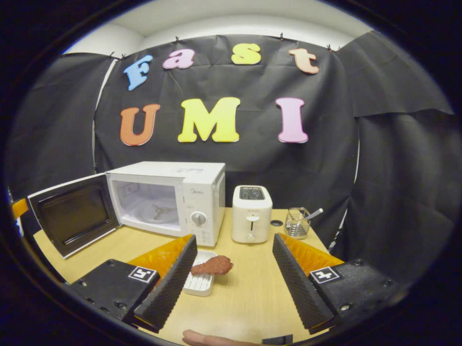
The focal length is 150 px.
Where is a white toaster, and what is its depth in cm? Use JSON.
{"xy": [251, 214], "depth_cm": 44.7}
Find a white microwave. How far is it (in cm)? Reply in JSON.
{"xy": [198, 192], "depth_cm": 39.0}
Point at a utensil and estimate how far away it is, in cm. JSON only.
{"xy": [298, 222], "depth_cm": 48.0}
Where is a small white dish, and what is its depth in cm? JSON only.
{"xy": [200, 285], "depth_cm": 25.4}
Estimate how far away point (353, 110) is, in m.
0.65
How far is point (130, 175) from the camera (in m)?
0.43
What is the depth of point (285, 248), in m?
0.11
